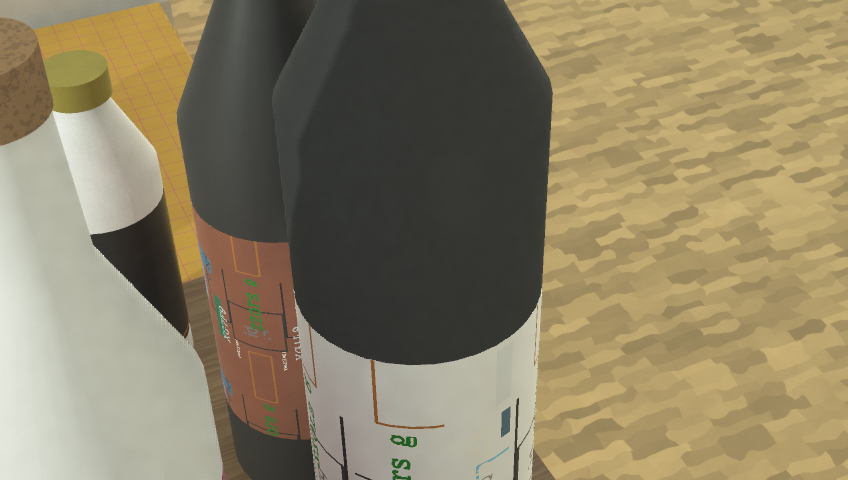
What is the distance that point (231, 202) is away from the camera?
45.0cm

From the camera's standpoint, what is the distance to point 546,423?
1.389m

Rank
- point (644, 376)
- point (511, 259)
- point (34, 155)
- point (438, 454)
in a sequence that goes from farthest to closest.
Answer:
point (644, 376) → point (438, 454) → point (511, 259) → point (34, 155)

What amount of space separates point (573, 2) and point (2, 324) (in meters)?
1.930

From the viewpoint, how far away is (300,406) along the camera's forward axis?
51.4 cm

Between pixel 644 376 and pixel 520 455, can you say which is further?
pixel 644 376

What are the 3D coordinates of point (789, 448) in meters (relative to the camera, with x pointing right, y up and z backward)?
(0.405, -0.231, -1.354)

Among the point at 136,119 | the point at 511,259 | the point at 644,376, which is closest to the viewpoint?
the point at 511,259

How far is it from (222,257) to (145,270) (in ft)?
0.349

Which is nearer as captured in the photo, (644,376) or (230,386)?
(230,386)

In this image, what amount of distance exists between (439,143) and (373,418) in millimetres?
116

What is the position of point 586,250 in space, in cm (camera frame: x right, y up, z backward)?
(21.6, -1.4, -162.4)

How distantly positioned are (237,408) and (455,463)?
0.137 metres

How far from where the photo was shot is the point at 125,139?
53.6 centimetres

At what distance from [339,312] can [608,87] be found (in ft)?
5.222

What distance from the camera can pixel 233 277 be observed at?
18.73 inches

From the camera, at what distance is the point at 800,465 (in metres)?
1.335

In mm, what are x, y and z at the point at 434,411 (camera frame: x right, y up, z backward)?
(4, -58, -414)

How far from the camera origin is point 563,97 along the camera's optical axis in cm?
191.2

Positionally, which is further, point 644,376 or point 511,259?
point 644,376

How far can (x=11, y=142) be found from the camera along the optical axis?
0.907ft

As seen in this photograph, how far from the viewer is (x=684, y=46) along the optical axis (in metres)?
2.024

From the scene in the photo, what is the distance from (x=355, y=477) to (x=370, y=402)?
0.045 meters
